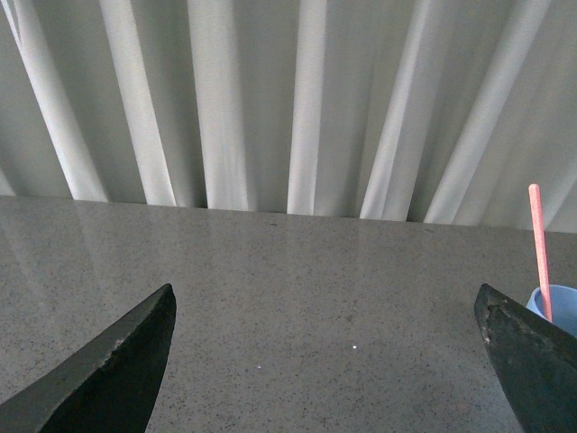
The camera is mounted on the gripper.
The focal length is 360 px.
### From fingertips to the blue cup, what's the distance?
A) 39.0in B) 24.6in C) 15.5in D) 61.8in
C

